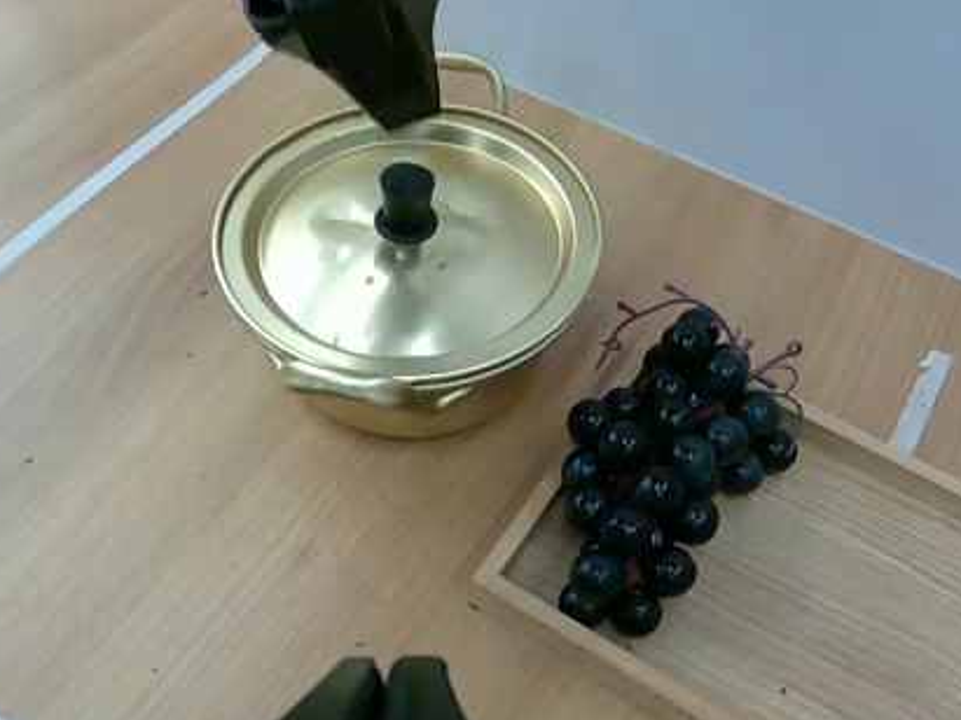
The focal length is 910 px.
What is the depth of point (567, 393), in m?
0.445
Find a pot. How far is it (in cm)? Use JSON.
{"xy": [405, 267], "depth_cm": 38.3}
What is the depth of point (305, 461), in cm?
41.9
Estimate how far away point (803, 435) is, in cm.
42.1
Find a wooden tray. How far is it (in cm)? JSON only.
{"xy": [924, 665], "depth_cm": 36.9}
